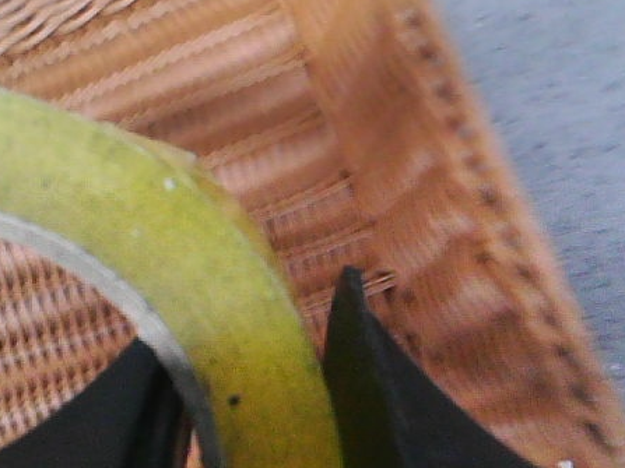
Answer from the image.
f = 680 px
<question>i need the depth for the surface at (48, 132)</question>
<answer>8.7 cm</answer>
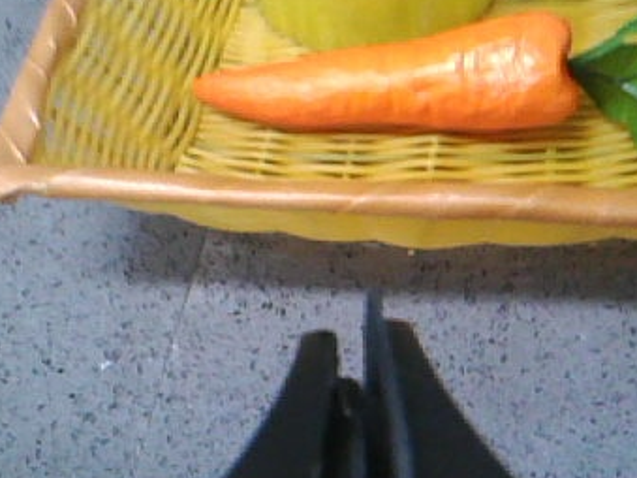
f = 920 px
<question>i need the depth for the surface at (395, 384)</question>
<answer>9.7 cm</answer>
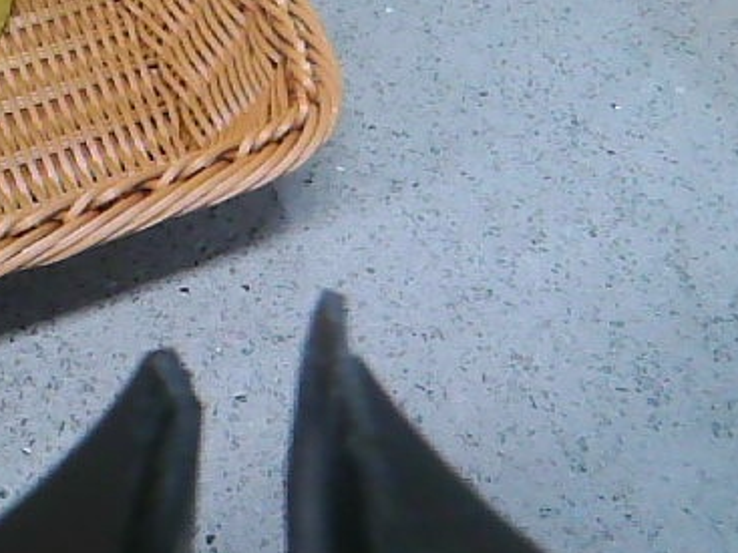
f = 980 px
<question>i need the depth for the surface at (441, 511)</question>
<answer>8.5 cm</answer>
